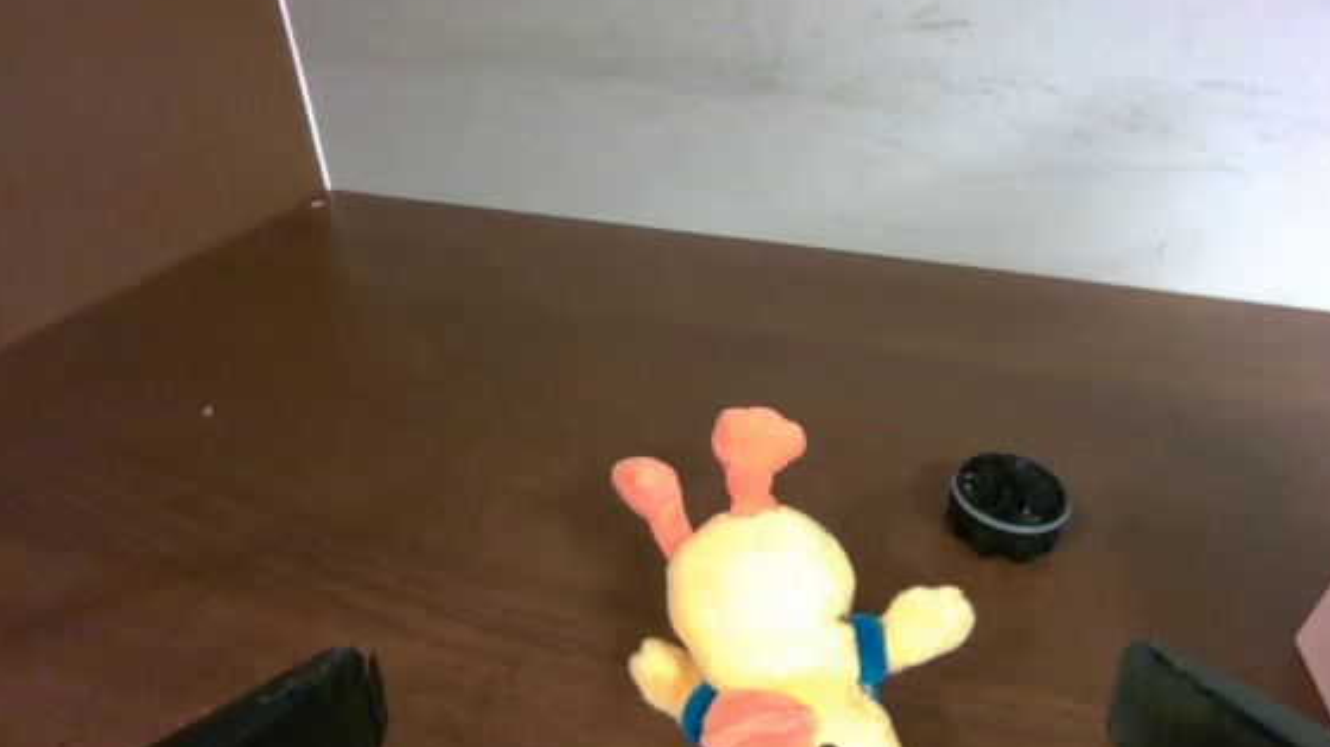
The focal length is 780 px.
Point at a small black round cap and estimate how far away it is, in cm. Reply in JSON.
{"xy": [1012, 507], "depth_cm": 35.2}
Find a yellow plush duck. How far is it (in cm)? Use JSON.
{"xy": [767, 691], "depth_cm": 22.7}
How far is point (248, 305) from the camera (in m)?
0.519
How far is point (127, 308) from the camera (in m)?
0.511
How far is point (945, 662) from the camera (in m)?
0.300
